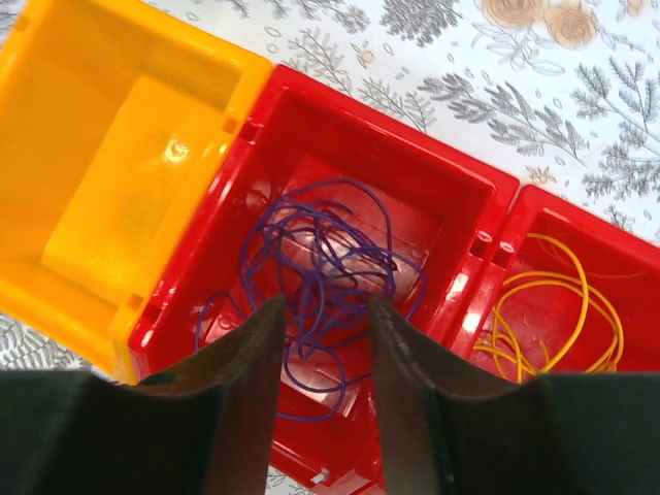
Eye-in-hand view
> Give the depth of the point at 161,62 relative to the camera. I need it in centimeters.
22.1 cm.
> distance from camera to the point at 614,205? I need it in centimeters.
24.4 cm.
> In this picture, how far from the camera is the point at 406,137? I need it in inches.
6.9 in.
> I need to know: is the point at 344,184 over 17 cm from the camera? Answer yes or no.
Yes.
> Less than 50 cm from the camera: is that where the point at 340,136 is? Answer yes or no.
Yes.
